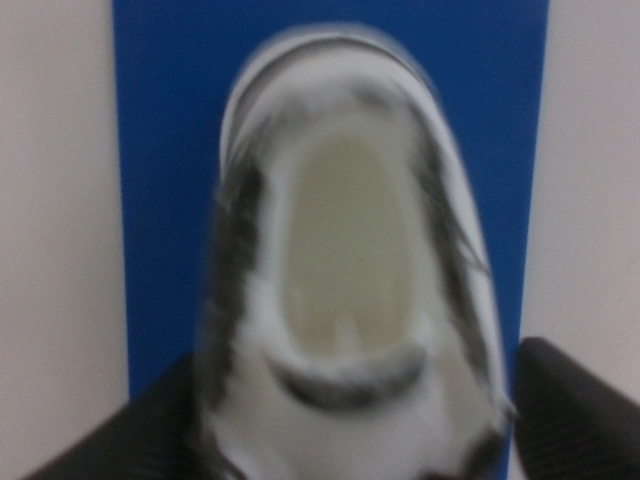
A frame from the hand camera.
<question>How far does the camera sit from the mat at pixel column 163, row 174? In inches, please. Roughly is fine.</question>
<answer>6in</answer>
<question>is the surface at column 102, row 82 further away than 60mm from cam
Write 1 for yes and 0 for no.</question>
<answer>1</answer>
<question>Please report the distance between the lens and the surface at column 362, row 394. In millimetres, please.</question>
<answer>93mm</answer>
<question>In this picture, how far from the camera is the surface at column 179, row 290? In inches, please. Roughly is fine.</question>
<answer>6in</answer>
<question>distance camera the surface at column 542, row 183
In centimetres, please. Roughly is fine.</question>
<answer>14cm</answer>
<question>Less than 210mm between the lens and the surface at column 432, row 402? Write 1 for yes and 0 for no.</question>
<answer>1</answer>
